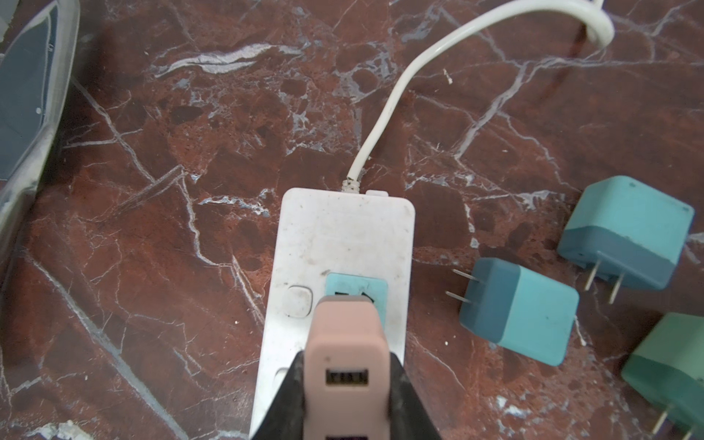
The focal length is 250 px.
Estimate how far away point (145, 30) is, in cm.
21.4
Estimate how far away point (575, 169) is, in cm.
16.2
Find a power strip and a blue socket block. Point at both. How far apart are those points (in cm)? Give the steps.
Power strip: pixel (345, 234), depth ~ 13.5 cm
Blue socket block: pixel (521, 309), depth ~ 13.0 cm
Gap across the image ~ 9.9 cm
Depth gap = 13.5 - 13.0 = 0.5 cm
Distance = sqrt(gap across the image**2 + depth gap**2) = sqrt(9.9**2 + 0.5**2) = 9.9 cm
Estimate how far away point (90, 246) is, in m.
0.19
